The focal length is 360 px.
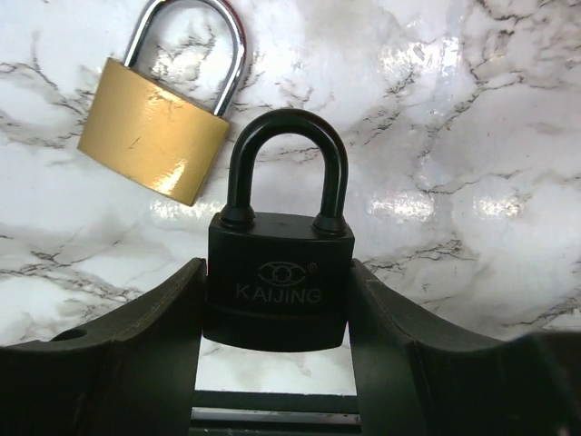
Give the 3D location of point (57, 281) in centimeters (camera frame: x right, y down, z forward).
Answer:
(-15.1, 3.8, 22.6)

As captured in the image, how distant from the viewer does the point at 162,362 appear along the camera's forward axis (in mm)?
88

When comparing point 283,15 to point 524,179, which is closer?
point 283,15

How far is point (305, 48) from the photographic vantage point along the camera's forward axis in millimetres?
178

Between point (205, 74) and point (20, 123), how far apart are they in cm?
10.8

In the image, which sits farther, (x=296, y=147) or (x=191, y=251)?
(x=191, y=251)

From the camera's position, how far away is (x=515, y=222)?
20.4 centimetres

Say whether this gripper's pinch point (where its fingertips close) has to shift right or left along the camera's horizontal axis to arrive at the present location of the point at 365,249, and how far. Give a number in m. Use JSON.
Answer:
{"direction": "right", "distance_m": 0.050}

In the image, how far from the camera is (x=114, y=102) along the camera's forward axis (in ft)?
0.57

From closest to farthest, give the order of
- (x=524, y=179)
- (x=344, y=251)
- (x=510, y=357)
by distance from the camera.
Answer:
(x=510, y=357) → (x=344, y=251) → (x=524, y=179)

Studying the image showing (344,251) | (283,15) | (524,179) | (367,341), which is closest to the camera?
(367,341)

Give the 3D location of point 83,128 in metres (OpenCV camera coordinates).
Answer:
(-0.107, -0.048, 0.180)

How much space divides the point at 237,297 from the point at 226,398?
0.533ft

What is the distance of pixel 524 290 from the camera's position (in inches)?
8.54

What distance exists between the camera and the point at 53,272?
224 millimetres

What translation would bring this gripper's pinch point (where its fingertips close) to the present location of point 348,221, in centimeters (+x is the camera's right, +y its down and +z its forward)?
(3.8, -1.9, 5.8)

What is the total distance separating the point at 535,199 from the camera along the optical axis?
19.9 cm

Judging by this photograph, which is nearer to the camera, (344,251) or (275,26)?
(344,251)

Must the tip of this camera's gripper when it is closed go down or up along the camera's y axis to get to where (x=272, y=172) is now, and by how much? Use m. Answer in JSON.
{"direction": "up", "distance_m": 0.047}

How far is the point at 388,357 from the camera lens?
0.256 feet

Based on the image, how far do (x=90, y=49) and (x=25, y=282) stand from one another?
0.15 meters

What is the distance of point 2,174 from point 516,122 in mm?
289

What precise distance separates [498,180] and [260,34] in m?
0.15

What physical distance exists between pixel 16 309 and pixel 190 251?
12.9 centimetres

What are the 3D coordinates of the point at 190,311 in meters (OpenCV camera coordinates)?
(-0.032, 0.028, 0.112)

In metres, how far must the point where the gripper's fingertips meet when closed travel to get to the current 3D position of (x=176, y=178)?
0.08

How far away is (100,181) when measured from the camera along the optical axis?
204mm
